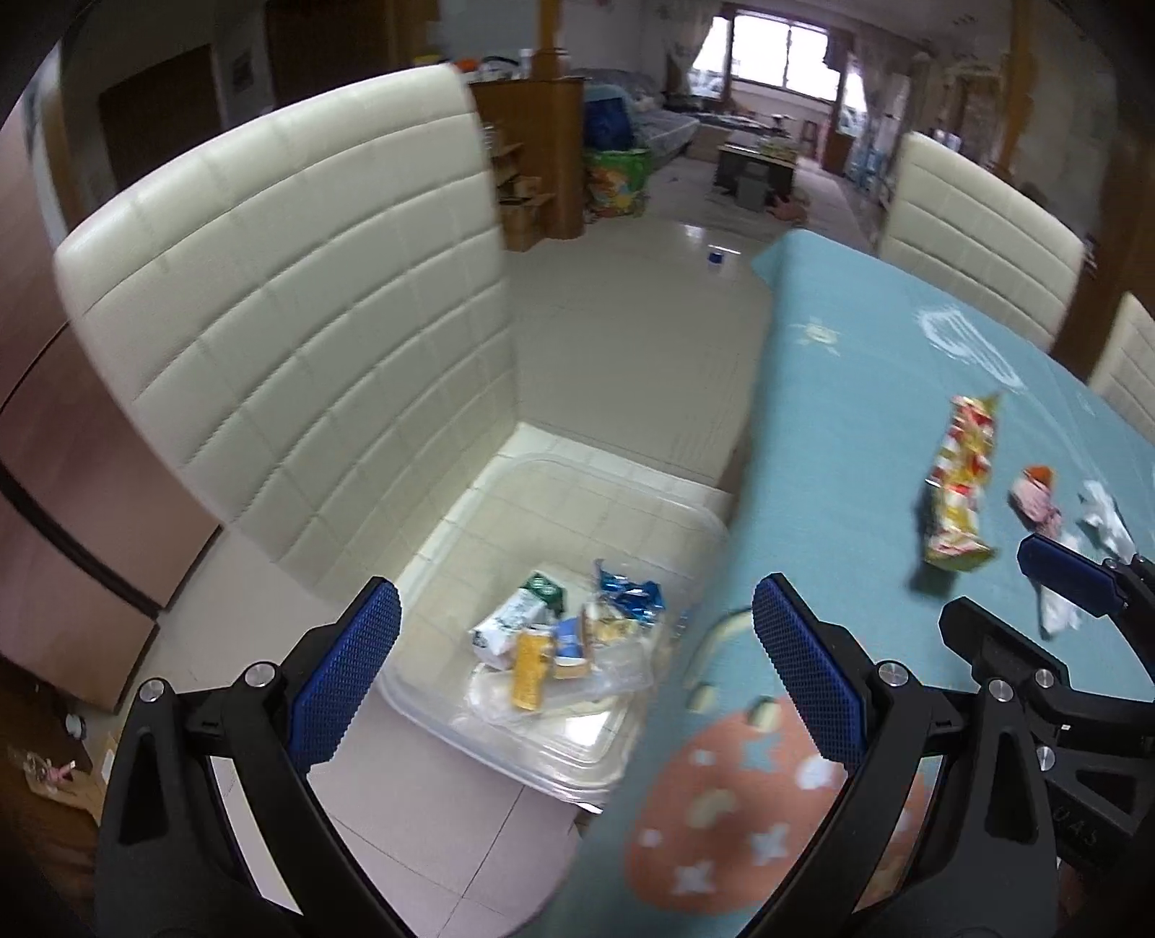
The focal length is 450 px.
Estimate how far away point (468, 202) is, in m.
0.368
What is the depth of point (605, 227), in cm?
220.6
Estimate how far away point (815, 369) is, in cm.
28.5
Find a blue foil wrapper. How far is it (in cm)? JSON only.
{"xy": [639, 600], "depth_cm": 46.2}
